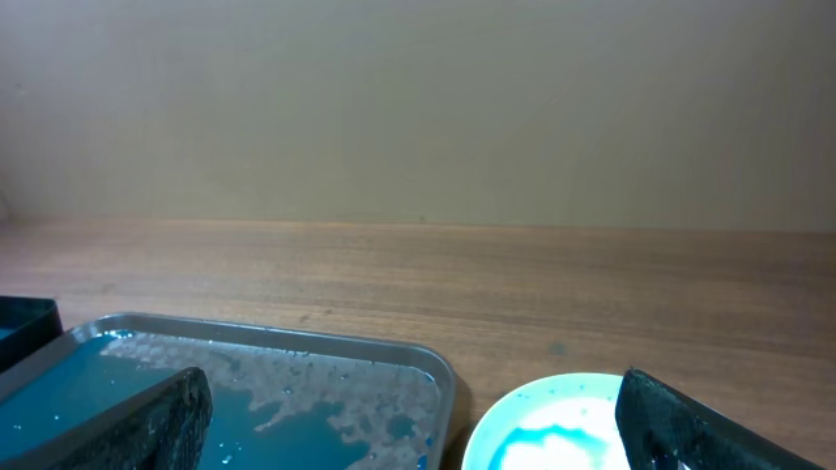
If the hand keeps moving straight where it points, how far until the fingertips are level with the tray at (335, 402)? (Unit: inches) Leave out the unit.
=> 6.9
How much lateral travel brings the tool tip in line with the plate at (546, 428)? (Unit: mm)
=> right by 89
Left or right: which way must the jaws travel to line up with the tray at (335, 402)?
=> left
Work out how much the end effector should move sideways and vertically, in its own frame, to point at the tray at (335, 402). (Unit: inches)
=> left by 2.5 and down by 7.4
